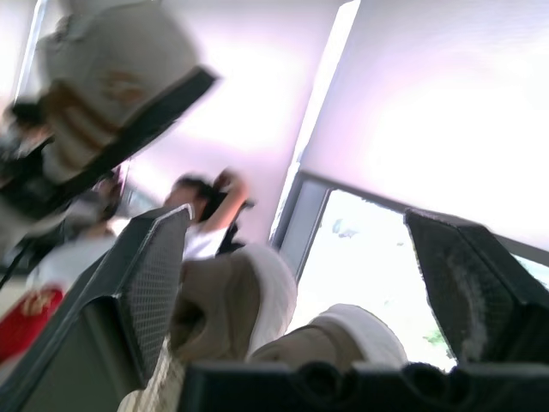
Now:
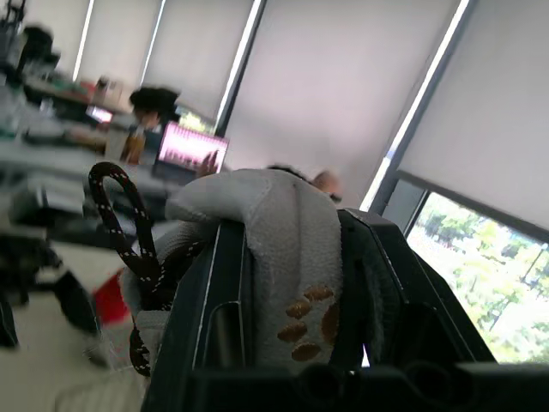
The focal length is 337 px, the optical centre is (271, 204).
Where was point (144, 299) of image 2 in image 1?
on the gripper
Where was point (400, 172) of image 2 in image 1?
[303, 174]
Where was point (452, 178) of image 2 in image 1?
[350, 177]
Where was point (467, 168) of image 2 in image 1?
[361, 167]
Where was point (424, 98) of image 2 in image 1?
[320, 106]
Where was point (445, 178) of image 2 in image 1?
[344, 176]
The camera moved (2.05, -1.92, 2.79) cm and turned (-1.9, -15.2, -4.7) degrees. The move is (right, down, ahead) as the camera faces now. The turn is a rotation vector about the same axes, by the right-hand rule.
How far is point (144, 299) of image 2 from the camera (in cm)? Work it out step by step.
In image 1: it moves with the camera, so can't triangulate
Depth ≈ 10.3 cm
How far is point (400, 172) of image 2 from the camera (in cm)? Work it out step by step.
In image 1: (303, 174)
Lens distortion: small
With the camera's turn undone = (303, 174) rotated by (1.9, 15.2, 4.7) degrees = (401, 167)
Disparity in y = 167 − 172 = -5 px, too small to triangulate
Depth ≈ 117.4 cm
